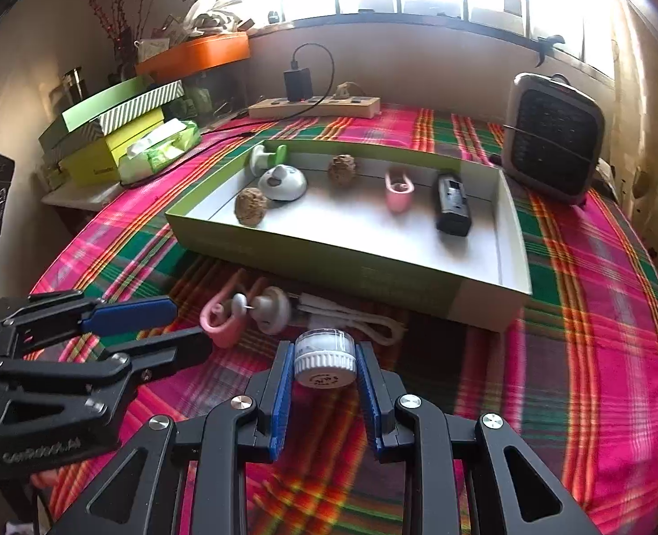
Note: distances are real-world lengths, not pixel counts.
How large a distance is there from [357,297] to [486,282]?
0.074m

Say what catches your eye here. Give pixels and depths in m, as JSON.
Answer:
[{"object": "ribbed white cap", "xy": [324, 374], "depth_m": 0.105}]

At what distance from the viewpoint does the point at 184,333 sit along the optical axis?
0.108 m

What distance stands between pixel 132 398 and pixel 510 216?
0.231 metres

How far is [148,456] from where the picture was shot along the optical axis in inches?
1.84

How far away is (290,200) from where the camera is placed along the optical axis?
232 mm

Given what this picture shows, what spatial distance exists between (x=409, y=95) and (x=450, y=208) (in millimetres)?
456

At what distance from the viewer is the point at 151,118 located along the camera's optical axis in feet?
1.275

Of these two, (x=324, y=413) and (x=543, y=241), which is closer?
(x=324, y=413)

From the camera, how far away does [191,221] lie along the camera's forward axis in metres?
0.168

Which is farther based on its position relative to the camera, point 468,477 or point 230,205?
point 230,205

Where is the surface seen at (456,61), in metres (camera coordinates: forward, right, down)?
(0.398, 0.259, -0.420)

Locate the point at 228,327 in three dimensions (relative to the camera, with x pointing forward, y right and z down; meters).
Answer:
(0.132, -0.052, 0.030)

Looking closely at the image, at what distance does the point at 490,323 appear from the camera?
5.06 inches

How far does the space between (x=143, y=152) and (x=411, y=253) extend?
38.2cm

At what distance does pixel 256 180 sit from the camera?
10.61 inches

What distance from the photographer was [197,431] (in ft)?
0.211
